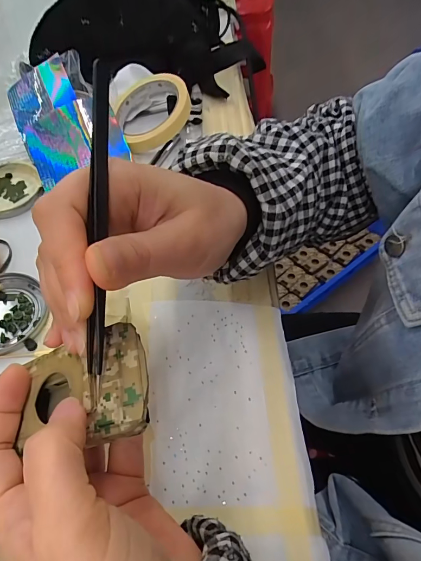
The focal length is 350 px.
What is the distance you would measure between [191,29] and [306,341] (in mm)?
435

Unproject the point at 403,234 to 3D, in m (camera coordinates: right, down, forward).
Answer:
(0.133, -0.029, 0.270)

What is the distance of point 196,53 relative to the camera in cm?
50.1

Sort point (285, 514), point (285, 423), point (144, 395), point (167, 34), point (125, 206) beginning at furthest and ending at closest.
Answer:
1. point (167, 34)
2. point (285, 423)
3. point (285, 514)
4. point (125, 206)
5. point (144, 395)

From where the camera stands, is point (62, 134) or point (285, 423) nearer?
point (285, 423)

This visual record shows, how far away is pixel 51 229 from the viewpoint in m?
0.13

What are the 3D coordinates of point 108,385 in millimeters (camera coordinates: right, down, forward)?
(-44, 46, 144)

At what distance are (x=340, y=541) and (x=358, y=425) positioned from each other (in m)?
0.11

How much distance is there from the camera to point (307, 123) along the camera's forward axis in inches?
13.45

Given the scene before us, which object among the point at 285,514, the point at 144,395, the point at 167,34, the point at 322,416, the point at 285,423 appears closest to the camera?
the point at 144,395

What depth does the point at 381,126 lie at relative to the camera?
0.963 ft

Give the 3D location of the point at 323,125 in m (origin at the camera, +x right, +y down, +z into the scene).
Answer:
(0.092, -0.128, 0.333)

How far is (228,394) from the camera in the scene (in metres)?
0.25

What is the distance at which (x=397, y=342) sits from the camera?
265 mm

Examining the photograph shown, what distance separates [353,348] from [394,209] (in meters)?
0.12

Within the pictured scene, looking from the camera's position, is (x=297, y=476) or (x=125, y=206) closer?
(x=125, y=206)

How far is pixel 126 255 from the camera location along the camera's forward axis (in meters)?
0.14

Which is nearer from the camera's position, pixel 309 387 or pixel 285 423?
pixel 285 423

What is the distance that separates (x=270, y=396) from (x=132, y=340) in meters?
0.14

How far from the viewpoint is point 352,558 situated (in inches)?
12.11

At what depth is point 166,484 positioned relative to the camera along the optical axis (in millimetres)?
208

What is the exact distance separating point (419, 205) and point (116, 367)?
218mm

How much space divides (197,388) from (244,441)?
4.9 cm
